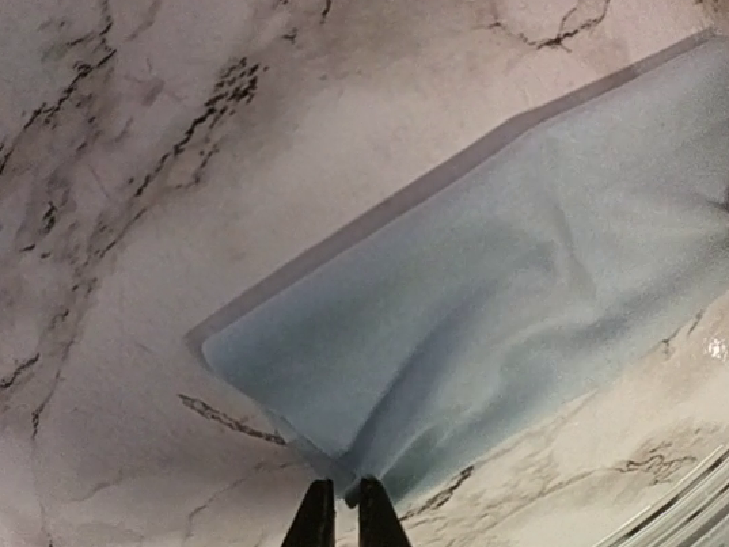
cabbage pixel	cabbage not found
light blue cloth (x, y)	column 511, row 278
